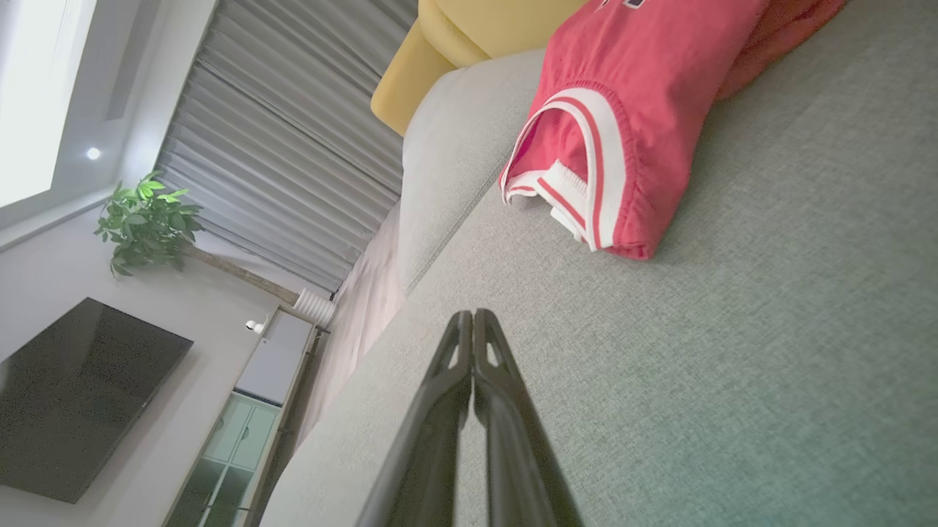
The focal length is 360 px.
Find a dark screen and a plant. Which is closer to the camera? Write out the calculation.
Dark screen: at (72, 396), depth ≈ 190.2 cm
Plant: at (146, 220), depth ≈ 277.2 cm
Comparison: 190.2 < 277.2
Closer: dark screen
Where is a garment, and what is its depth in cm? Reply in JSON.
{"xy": [623, 124], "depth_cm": 18.2}
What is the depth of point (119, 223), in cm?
268.9
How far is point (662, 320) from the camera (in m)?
0.161
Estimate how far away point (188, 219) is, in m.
2.984
